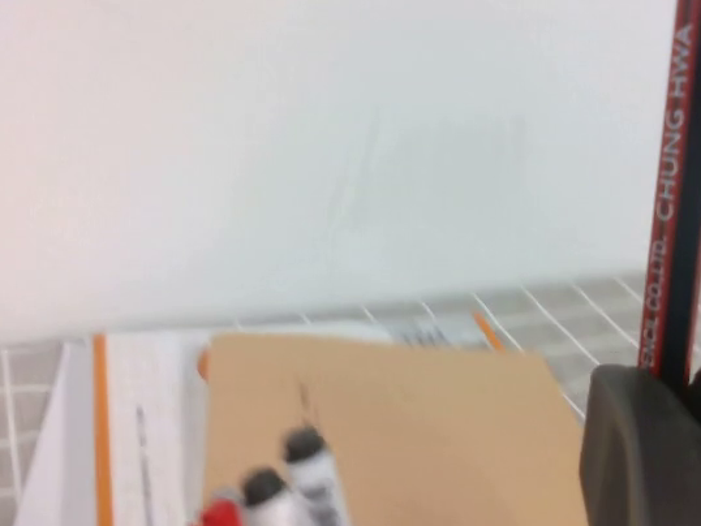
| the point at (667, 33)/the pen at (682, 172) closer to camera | pen at (682, 172) |
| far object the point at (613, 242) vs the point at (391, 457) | point at (613, 242) |
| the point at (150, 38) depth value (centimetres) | 43 |
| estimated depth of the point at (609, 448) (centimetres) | 10 |
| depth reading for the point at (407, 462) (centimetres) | 43 |
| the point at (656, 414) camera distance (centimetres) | 10 |
